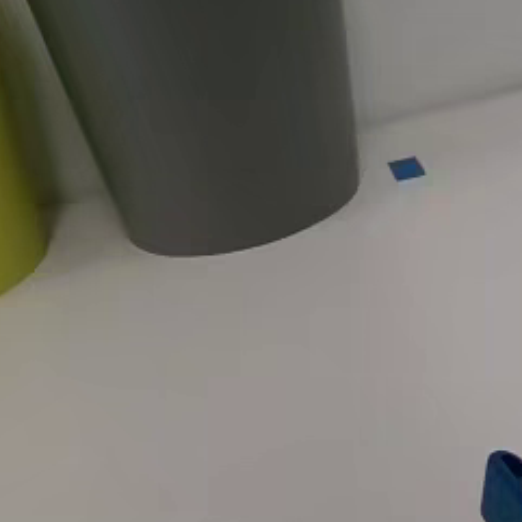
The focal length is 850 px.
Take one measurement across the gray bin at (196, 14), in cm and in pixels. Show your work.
Physical size ≈ 16.4 cm
Edges: (63, 77), (338, 0)
Apparent size = √((338 - 63)² + (77 - 0)²) = 286 px
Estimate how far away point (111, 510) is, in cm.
31.3
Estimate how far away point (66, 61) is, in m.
0.486
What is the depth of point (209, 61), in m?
0.453
